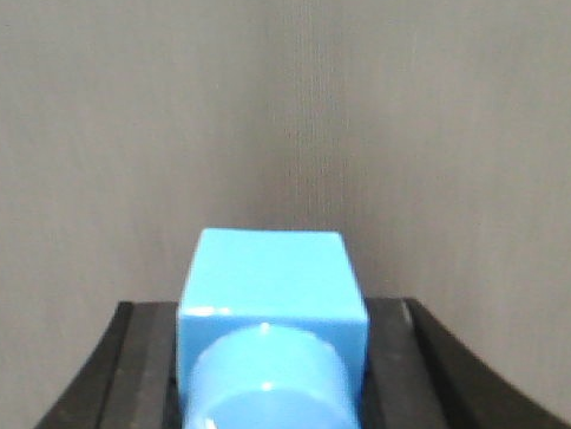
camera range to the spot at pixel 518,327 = 32.0 cm
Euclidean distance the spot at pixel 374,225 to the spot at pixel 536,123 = 11.9 cm
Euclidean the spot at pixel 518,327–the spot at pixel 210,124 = 20.8 cm
